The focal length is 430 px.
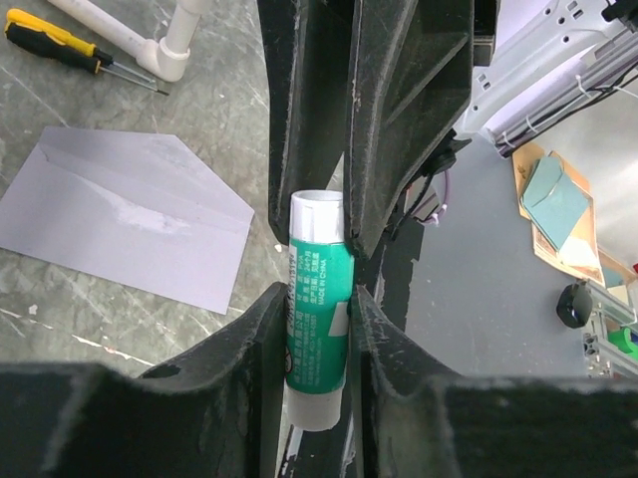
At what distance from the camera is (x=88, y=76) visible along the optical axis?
48.4cm

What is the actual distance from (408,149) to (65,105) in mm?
443

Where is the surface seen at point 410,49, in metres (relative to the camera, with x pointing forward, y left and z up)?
(0.131, -0.028, 0.058)

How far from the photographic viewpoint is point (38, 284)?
378mm

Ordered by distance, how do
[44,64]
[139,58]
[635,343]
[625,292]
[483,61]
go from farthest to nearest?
[625,292] → [635,343] → [139,58] → [44,64] → [483,61]

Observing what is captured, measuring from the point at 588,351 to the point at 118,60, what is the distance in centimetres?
84.9

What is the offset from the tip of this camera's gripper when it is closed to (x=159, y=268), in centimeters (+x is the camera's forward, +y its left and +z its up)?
(28.2, 15.8, -1.1)

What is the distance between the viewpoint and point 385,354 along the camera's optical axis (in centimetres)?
8.6

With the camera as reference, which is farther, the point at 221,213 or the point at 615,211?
the point at 615,211

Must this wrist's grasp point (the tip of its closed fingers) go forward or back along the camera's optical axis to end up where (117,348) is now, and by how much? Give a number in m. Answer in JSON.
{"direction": "forward", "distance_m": 0.237}

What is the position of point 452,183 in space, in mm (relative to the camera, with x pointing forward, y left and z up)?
(732, -230, 95)

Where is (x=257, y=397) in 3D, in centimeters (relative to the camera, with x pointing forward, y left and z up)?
(8.9, 1.3, -3.3)

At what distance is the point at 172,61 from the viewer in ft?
1.630

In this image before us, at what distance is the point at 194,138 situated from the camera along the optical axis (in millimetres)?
518

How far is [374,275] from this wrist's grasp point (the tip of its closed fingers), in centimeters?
42.0

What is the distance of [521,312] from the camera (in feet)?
2.249

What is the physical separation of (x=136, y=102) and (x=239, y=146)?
12.6cm

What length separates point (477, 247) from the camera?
2.288 feet

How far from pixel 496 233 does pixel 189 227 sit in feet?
1.738

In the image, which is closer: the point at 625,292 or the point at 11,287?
the point at 11,287

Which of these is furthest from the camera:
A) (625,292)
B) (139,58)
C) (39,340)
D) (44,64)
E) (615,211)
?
(625,292)

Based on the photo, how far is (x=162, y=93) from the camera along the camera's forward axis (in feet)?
1.710

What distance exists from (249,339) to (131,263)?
0.365 metres

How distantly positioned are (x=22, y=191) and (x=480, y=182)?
26.98 inches

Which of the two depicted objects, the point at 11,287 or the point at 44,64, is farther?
the point at 44,64

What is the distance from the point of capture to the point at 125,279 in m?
0.413

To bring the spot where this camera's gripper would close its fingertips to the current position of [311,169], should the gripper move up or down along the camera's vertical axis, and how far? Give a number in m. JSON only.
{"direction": "up", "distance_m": 0.039}
